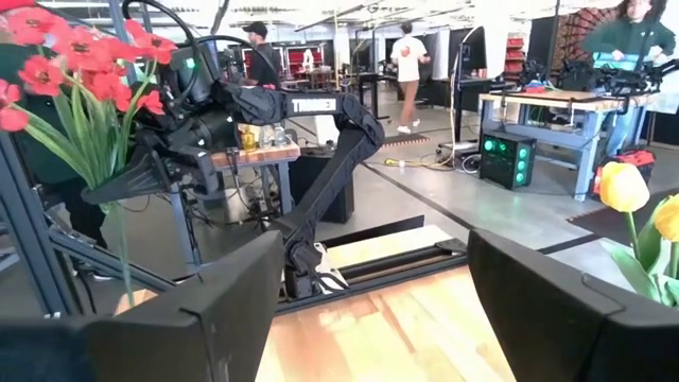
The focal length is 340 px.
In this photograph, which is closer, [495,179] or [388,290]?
[388,290]

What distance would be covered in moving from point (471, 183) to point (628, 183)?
10.911ft

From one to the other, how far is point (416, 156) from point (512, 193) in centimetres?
148.5

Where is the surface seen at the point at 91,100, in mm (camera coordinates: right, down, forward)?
(-240, -86, 332)

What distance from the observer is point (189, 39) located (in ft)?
1.38

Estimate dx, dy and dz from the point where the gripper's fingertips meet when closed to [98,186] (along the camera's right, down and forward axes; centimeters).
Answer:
(-26.1, -2.1, 24.8)

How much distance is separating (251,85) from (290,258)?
296 millimetres

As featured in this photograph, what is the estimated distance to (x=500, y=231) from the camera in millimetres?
2511

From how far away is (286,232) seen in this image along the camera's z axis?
1.939ft

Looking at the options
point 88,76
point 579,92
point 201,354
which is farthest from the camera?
point 579,92

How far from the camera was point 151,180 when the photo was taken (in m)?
0.38

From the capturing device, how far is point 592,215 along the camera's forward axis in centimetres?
264.7

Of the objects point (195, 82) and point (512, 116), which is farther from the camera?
point (512, 116)

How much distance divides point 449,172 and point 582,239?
1.60 m

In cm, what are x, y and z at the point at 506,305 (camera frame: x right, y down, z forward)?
(4.2, 2.9, 8.4)

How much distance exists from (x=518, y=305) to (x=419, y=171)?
12.833 feet

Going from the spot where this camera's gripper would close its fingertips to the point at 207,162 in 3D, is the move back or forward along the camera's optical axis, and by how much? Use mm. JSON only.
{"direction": "forward", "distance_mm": 281}

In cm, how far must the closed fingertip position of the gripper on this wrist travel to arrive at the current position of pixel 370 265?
63.8

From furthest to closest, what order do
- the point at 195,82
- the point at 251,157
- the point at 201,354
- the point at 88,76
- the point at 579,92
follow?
the point at 579,92 > the point at 251,157 > the point at 195,82 > the point at 88,76 > the point at 201,354

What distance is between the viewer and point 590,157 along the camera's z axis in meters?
2.85

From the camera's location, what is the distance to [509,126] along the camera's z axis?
3376mm

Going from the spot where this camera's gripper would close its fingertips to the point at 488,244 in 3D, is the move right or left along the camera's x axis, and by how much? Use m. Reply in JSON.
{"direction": "right", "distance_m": 0.030}

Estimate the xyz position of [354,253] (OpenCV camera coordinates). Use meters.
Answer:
(0.041, 0.149, 0.797)

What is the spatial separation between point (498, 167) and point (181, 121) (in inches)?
135.13

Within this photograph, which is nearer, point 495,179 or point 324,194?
point 324,194

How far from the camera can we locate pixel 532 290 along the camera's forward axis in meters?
0.07

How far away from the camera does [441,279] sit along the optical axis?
0.69 metres
